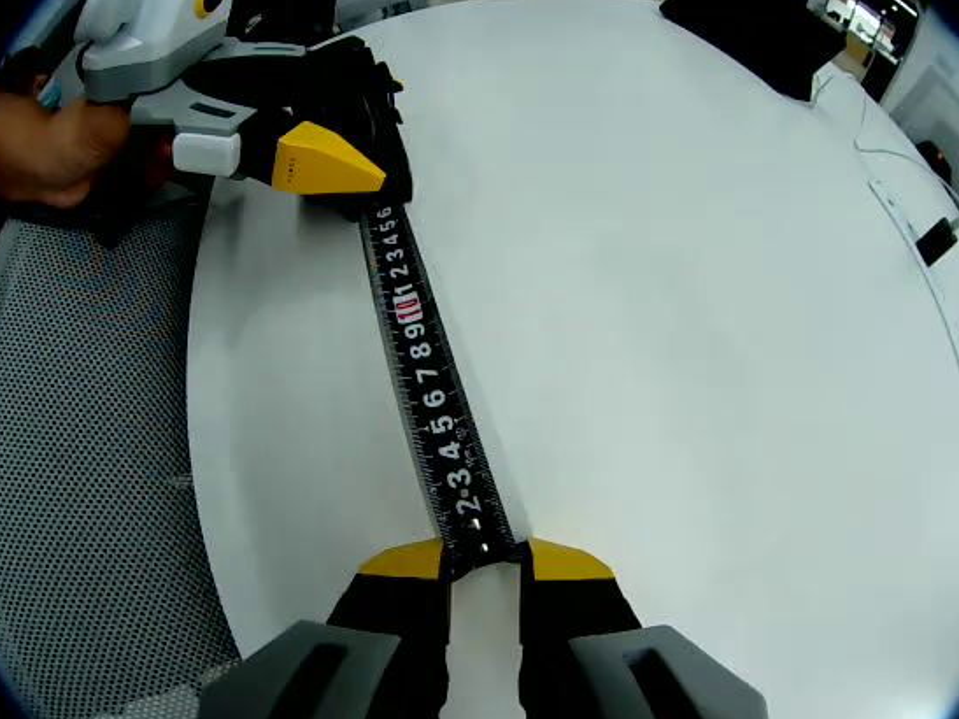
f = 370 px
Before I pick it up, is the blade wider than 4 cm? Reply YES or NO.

NO

